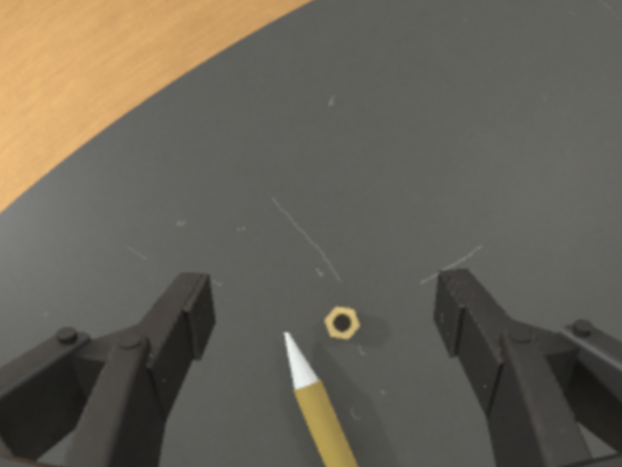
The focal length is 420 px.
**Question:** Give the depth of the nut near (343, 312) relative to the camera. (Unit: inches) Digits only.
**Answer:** 8.6

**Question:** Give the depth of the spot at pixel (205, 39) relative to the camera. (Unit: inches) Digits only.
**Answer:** 42.0

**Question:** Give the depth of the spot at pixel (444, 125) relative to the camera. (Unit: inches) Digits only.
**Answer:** 10.2

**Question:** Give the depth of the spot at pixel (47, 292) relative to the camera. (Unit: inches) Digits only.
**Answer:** 9.2

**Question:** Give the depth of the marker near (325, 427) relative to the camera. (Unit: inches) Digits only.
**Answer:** 7.7

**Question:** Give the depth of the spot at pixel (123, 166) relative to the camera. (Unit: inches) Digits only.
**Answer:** 10.1

